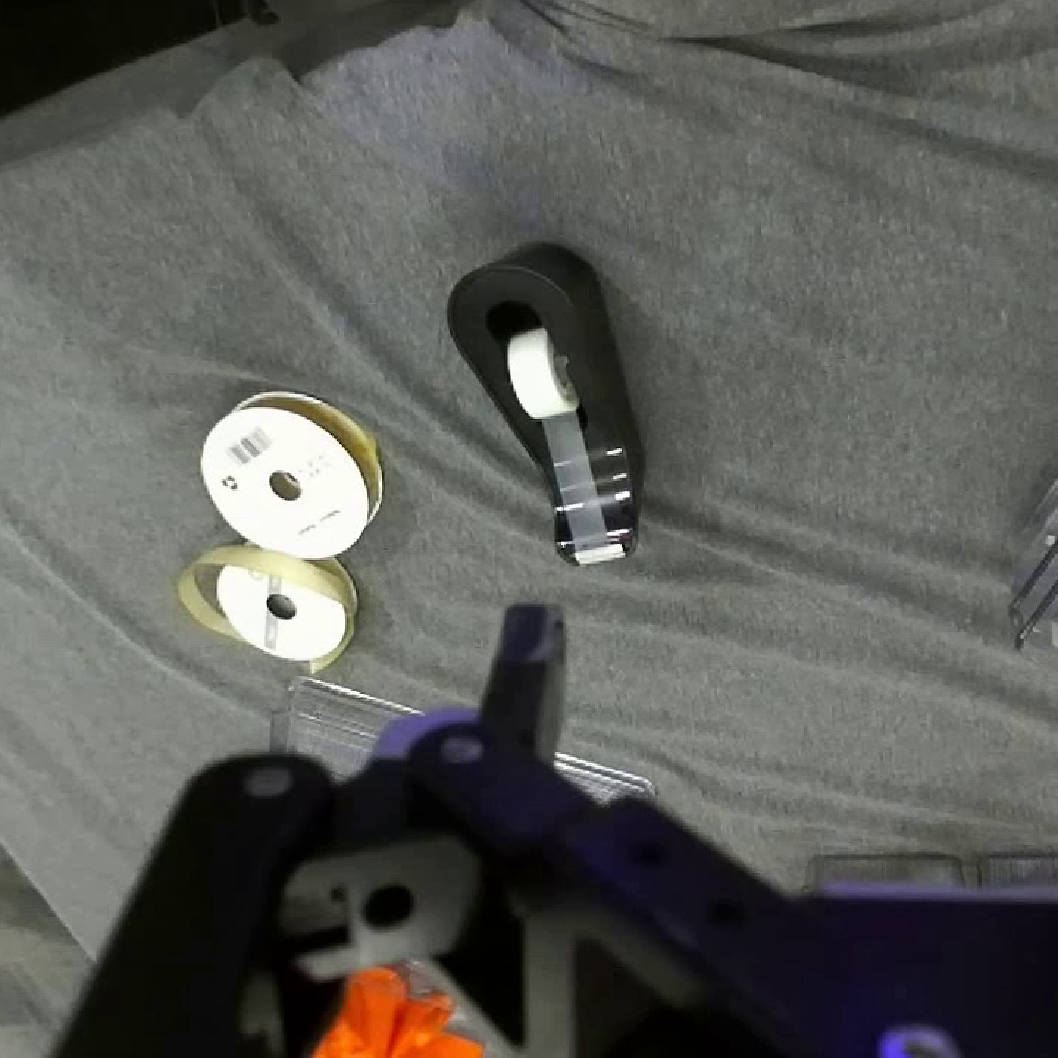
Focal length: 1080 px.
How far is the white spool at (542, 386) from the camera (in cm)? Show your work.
True size ≈ 4.3 cm
Edges: (523, 332), (553, 416)
Size in the image = √((553 − 523)² + (416 − 332)²) = 89 px
Distance from the camera = focal length × true size ÷ size in the image = 1080 × 4.3 ÷ 89 = 52.2 cm
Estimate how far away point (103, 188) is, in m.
0.56
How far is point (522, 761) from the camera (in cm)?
11.4
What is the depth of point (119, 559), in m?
0.69
